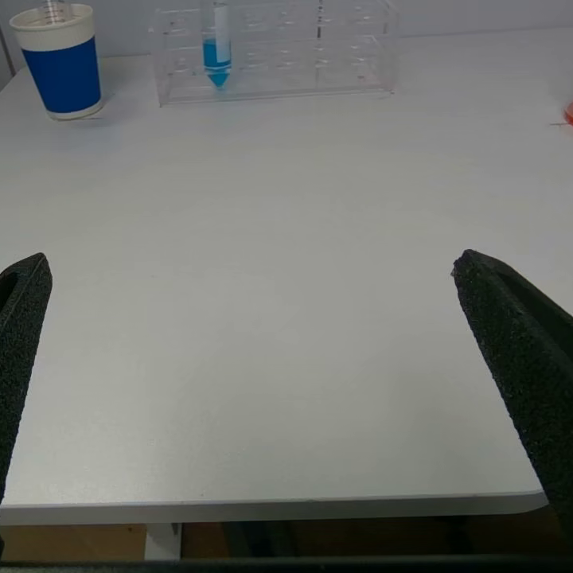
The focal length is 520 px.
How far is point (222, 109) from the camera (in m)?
0.51
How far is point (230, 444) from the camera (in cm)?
23.5
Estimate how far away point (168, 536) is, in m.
0.23
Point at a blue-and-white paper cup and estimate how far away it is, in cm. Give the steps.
Position in the image: (59, 44)
Edge pixels: (28, 67), (96, 58)
Span in pixels = sqrt((96 - 28)^2 + (67 - 58)^2) = 69 px
Real span: about 6.4 cm
Depth = focal length * real span / span in pixels = 520 * 6.4 / 69 = 48.2 cm
